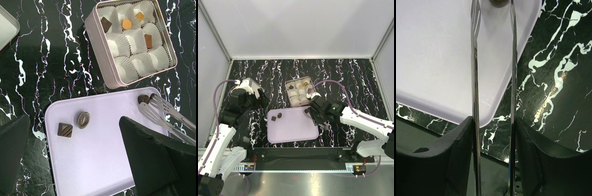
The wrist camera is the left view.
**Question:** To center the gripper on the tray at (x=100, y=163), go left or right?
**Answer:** Right.

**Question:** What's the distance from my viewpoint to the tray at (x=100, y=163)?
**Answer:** 13.8 inches.

